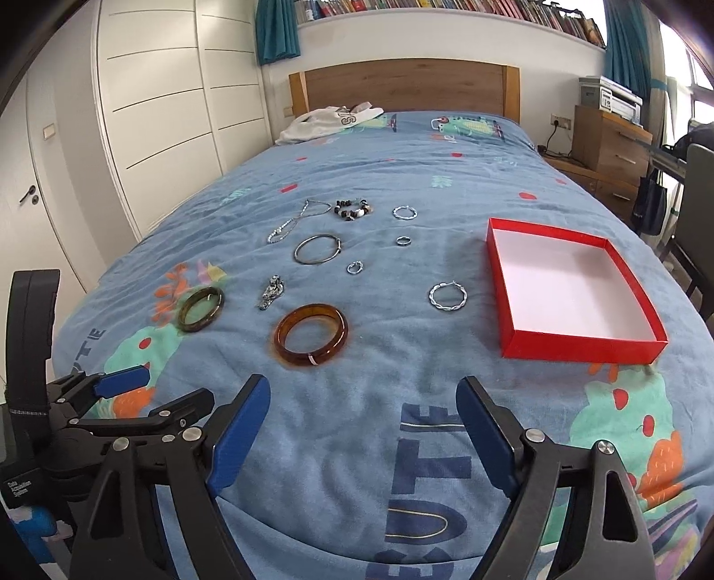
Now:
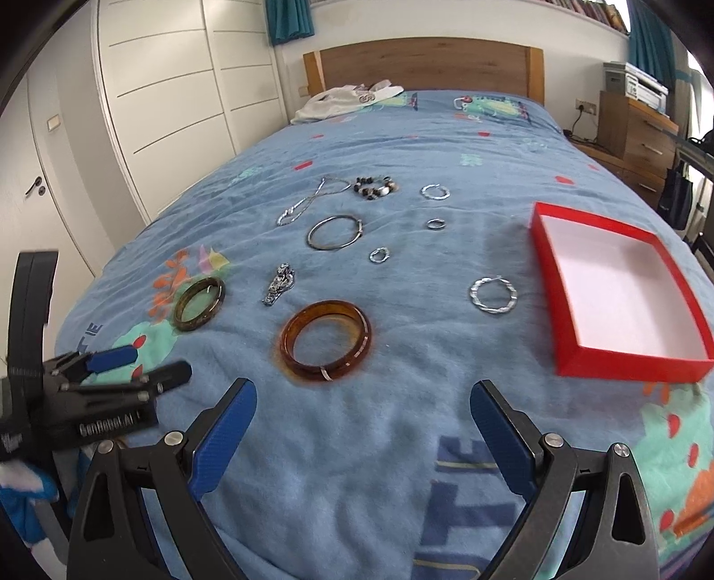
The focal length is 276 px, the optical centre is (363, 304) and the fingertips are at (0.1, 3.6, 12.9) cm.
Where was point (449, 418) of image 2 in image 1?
[411, 391]
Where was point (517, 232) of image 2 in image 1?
[474, 245]
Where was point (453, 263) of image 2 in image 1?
[416, 272]
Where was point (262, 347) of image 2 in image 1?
[260, 342]
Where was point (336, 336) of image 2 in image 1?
[319, 331]
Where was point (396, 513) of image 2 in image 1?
[371, 466]
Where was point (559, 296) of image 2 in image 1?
[502, 294]
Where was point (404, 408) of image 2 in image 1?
[374, 383]
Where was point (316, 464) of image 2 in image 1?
[306, 429]
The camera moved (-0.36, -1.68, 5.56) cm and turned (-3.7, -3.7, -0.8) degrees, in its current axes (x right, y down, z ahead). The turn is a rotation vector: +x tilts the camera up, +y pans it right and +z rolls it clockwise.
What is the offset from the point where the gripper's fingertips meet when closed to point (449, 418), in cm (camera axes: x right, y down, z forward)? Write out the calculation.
Match in image 1: (411, 391)
Lens distortion: too large to triangulate
Depth ≈ 16.0 cm
Right of the camera ≈ 5.5 cm
Down from the camera ≈ 7.3 cm
From the fingertips = (right, down, depth) - fingertips = (5.5, 7.3, 16.0) - (0.1, 3.6, 12.9) = (5.4, 3.7, 3.1) cm
Is that point where the fingertips would close? no
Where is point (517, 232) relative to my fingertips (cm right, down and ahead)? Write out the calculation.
Match in image 1: (474, 245)
Lens distortion: too large to triangulate
Depth ≈ 27.1 cm
Right of the camera ≈ 17.5 cm
Down from the camera ≈ -8.2 cm
From the fingertips = (right, down, depth) - fingertips = (17.5, -8.2, 27.1) - (0.1, 3.6, 12.9) = (17.4, -11.8, 14.2) cm
Is that point where the fingertips would close? no
